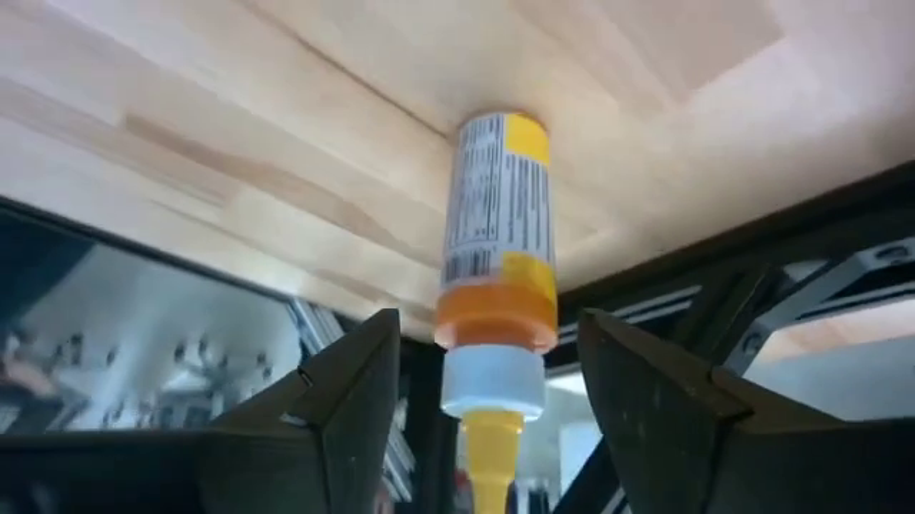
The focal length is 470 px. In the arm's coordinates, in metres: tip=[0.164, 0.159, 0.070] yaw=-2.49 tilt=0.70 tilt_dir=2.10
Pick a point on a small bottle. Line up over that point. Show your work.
Small bottle: at (496, 300)
Spot straight below the gripper: (514, 95)
Gap right in the picture ~ -0.001 m
Gap up in the picture ~ -0.008 m
Picture right, in the arm's axes = (cos(yaw), sin(yaw)) = (cos(-2.49), sin(-2.49)) = (-0.795, -0.606)
Picture up, in the arm's axes = (-sin(yaw), cos(yaw)) = (0.606, -0.795)
Move = gap right * picture right + gap up * picture up = -0.001 * (-0.795, -0.606) + (-0.008) * (0.606, -0.795) = (-0.004, 0.007) m
New position = tip + move = (0.164, 0.159) + (-0.004, 0.007) = (0.160, 0.166) m
Length of the move = sqrt((-0.004)**2 + 0.007**2) = 0.008 m
Lined up before moving (within 0.02 m)? 0.008 < 0.02, so yes
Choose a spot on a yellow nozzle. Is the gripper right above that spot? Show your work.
Yellow nozzle: at (493, 427)
Spot straight below the gripper: (514, 95)
Gap right in the picture ~ 0.001 m
Gap up in the picture ~ -0.016 m
Picture right, in the arm's axes = (cos(yaw), sin(yaw)) = (cos(-2.49), sin(-2.49)) = (-0.795, -0.606)
Picture up, in the arm's axes = (-sin(yaw), cos(yaw)) = (0.606, -0.795)
Move = gap right * picture right + gap up * picture up = 0.001 * (-0.795, -0.606) + (-0.016) * (0.606, -0.795) = (-0.010, 0.012) m
New position = tip + move = (0.164, 0.159) + (-0.010, 0.012) = (0.154, 0.171) m
Length of the move = sqrt((-0.010)**2 + 0.012**2) = 0.016 m
Lined up (within 0.02 m)? 0.016 < 0.02, so yes
